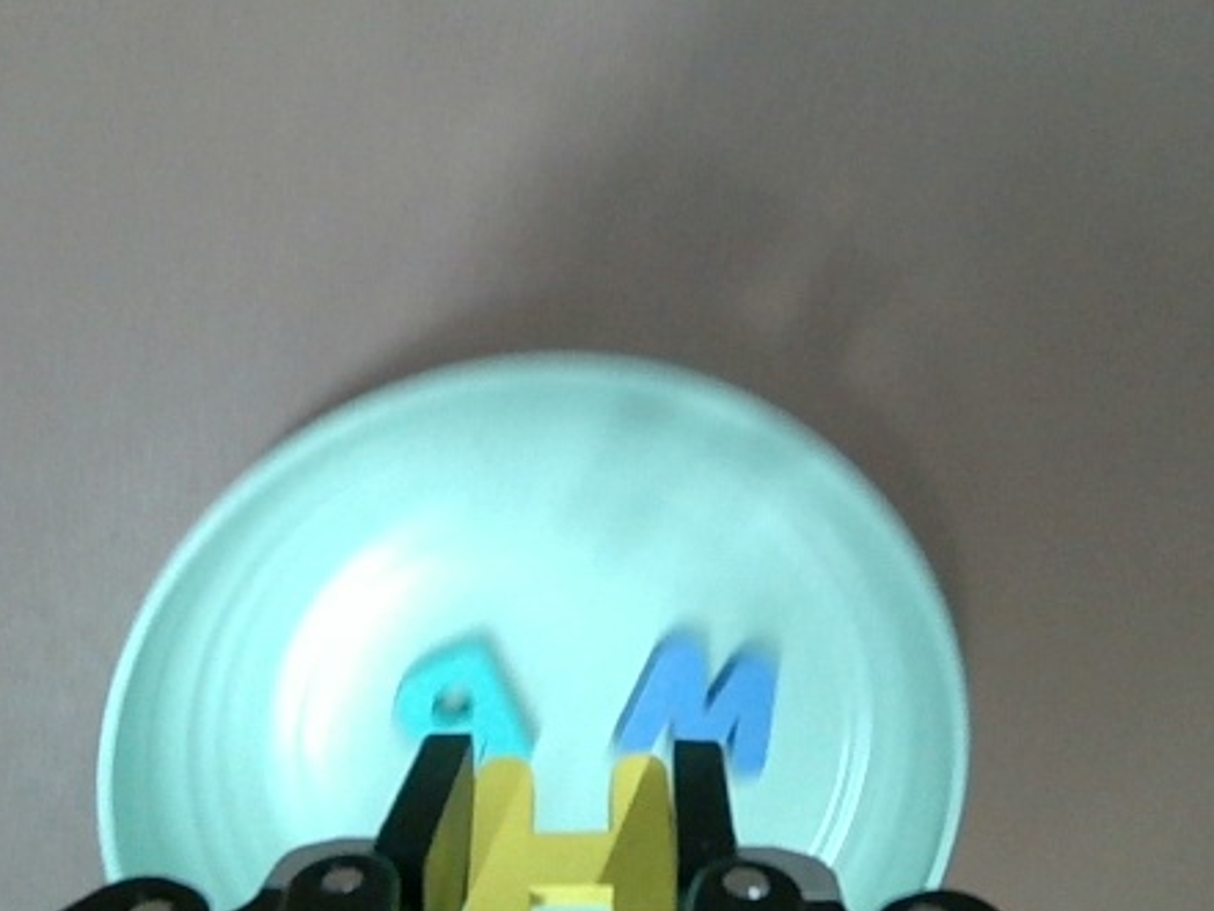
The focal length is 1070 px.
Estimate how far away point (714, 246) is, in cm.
25.6
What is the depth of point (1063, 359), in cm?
27.3
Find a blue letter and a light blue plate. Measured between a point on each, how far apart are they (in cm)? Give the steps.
Blue letter: pixel (673, 697), depth ≈ 26.4 cm
Light blue plate: pixel (551, 518), depth ≈ 25.6 cm
Difference across the image ≈ 5.4 cm
Depth difference = 26.4 - 25.6 = 0.8 cm
Total distance = sqrt(difference across the image^2 + depth difference^2) = sqrt(5.4^2 + 0.8^2) = 5.5 cm
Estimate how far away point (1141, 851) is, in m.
0.30
